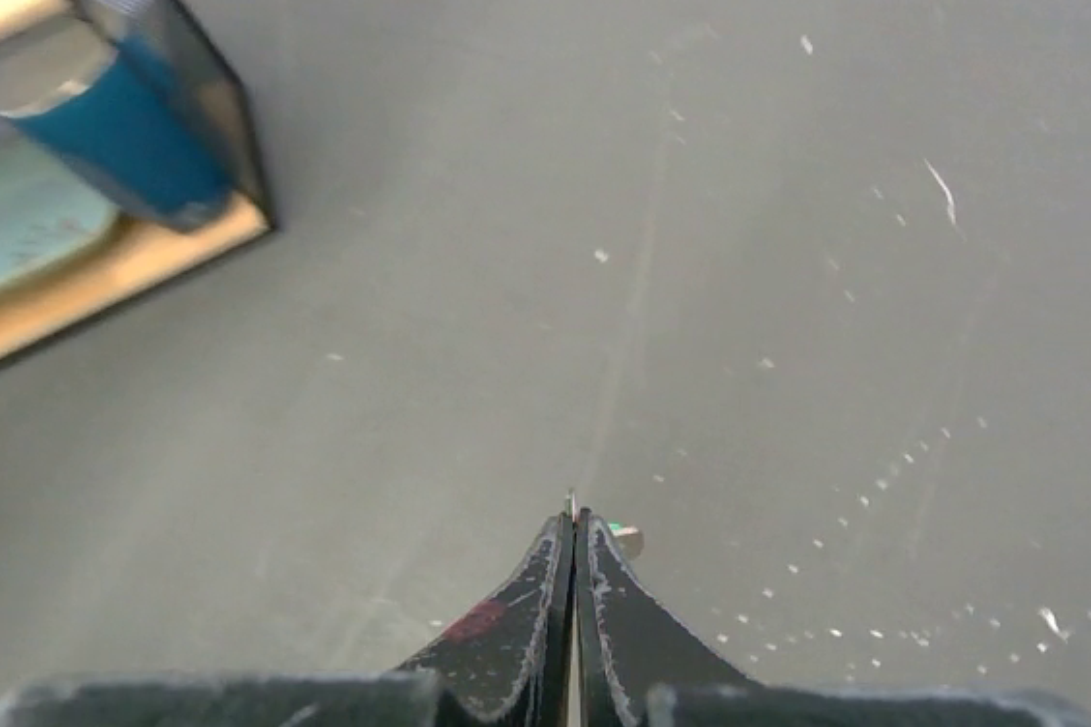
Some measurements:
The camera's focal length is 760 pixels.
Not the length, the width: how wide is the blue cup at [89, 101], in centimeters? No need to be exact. Approx. 8 cm
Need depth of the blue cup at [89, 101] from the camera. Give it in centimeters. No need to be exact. Approx. 38 cm
